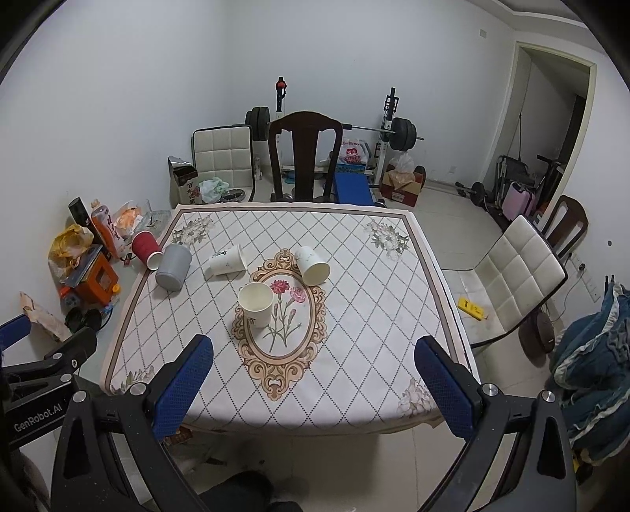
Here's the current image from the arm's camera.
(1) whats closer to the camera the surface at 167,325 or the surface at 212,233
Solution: The surface at 167,325.
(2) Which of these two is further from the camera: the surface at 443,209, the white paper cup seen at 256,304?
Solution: The surface at 443,209.
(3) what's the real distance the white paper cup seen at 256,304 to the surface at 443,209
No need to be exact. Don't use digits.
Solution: Two hundred fifty centimetres.
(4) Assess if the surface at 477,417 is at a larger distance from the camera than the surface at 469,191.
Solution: No.
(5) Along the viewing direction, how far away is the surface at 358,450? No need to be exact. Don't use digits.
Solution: Eighty-nine centimetres.
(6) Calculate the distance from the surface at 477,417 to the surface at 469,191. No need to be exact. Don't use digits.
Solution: Three hundred thirty-five centimetres.
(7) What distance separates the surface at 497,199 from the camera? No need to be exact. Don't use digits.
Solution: Two hundred thirty-one centimetres.
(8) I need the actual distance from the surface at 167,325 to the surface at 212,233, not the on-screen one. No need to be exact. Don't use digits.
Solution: Thirty-four centimetres.
